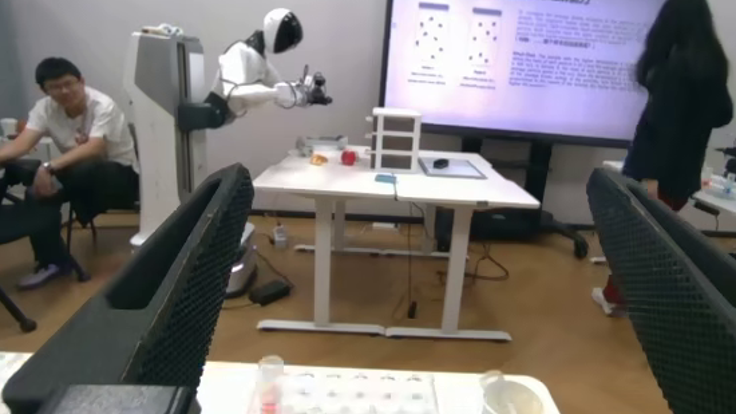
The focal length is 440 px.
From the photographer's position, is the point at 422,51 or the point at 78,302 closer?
the point at 78,302

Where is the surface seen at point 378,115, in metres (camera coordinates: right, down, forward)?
(0.052, -0.441, 2.101)

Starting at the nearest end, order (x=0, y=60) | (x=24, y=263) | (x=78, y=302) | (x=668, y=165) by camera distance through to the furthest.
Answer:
1. (x=668, y=165)
2. (x=78, y=302)
3. (x=24, y=263)
4. (x=0, y=60)

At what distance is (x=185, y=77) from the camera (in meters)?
2.119

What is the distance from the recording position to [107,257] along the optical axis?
8.891 feet

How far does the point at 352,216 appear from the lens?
366.6cm

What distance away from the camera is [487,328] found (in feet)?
7.042

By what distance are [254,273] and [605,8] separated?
9.277 ft

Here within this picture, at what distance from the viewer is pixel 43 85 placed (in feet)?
7.058

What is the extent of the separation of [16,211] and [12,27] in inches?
74.38

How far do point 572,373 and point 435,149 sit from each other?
6.266 feet

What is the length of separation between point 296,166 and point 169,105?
2.142 ft

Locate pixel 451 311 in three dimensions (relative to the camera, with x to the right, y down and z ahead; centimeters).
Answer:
(39.0, 48.3, 200.6)

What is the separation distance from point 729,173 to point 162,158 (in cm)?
319.2

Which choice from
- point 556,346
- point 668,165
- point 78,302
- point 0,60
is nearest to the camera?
point 668,165

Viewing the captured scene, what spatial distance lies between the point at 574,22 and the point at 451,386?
291.2cm

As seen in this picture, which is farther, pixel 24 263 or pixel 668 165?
pixel 24 263

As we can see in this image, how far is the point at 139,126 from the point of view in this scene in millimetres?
2115

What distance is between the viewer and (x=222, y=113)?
6.984ft

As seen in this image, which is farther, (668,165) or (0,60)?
(0,60)

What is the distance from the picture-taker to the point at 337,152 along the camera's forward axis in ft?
8.397

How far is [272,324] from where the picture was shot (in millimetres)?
2068

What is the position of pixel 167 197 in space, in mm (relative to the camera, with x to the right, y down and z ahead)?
(-1001, -48, 2224)
